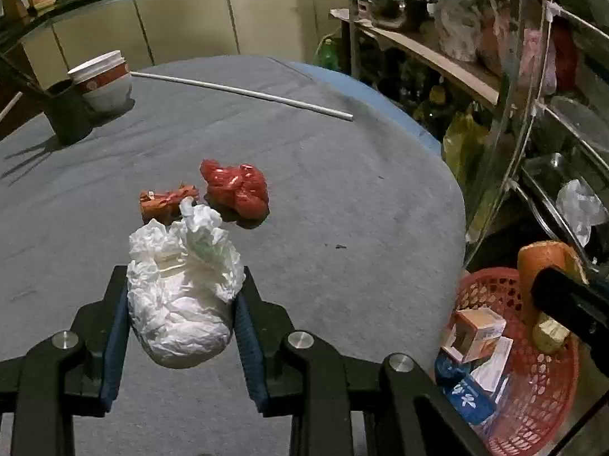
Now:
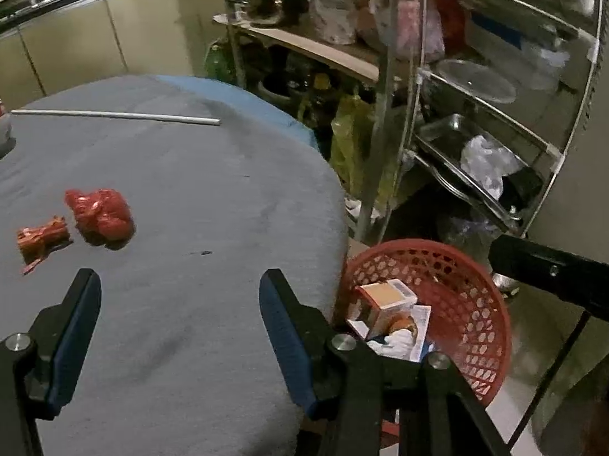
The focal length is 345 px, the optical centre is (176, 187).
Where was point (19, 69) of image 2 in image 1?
[130, 33]
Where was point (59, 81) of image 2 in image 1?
[170, 51]
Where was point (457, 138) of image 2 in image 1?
[554, 178]
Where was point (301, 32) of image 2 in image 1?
[424, 41]
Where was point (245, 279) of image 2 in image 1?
[377, 280]
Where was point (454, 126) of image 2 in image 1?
[554, 165]
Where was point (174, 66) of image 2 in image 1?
[288, 54]
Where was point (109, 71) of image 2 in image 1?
[223, 49]
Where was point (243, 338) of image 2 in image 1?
[370, 339]
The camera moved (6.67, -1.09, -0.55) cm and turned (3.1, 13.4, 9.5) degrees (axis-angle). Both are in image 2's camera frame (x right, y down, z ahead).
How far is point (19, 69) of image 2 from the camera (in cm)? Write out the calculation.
In image 1: (130, 33)
Lens distortion: too large to triangulate
Estimated depth ~ 145.2 cm
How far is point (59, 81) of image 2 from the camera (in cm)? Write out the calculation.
In image 1: (170, 51)
Lens distortion: too large to triangulate
Estimated depth ~ 155.0 cm
